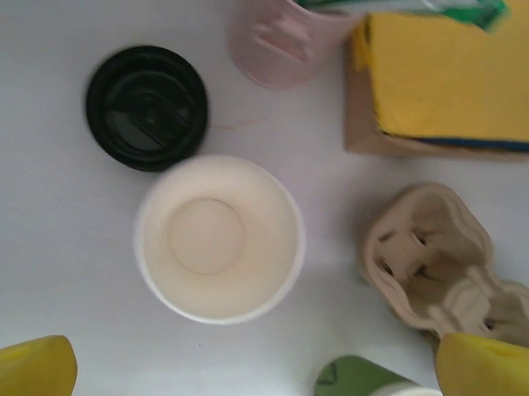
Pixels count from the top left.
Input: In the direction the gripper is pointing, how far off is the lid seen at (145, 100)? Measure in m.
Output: 0.226 m
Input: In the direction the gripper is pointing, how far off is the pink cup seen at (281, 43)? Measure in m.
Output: 0.206 m
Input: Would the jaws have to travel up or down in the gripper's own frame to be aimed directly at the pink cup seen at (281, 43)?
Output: up
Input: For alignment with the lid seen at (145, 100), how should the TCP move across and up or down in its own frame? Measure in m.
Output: left by 0.085 m, up by 0.034 m
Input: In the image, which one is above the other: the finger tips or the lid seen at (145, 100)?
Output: the lid seen at (145, 100)
